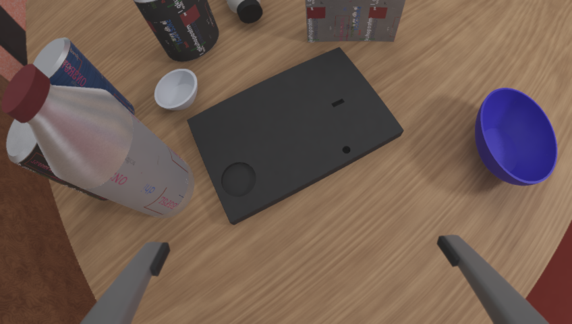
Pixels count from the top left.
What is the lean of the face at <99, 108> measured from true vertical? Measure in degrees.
28 deg
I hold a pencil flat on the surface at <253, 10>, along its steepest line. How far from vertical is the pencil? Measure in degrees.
0 deg
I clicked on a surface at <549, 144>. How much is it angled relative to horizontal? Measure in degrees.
80 deg
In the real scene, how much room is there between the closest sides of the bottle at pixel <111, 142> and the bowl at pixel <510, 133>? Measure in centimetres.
27.3 centimetres
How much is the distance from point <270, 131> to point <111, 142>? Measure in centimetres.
15.4 centimetres
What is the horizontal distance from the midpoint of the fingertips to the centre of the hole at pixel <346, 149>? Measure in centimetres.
10.1 centimetres
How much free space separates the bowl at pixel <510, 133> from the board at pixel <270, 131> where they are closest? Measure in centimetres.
7.2 centimetres
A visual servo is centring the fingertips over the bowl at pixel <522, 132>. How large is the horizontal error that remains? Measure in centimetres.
22.9 centimetres
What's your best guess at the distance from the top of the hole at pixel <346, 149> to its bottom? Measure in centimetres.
0.8 centimetres
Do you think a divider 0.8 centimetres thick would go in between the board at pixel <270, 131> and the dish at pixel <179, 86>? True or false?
True
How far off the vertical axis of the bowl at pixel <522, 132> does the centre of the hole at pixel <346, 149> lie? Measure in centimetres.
17.4 centimetres
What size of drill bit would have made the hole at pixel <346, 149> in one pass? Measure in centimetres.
0.8 centimetres
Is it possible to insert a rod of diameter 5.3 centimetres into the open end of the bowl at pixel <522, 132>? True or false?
True
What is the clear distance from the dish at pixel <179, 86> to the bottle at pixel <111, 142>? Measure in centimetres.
4.5 centimetres
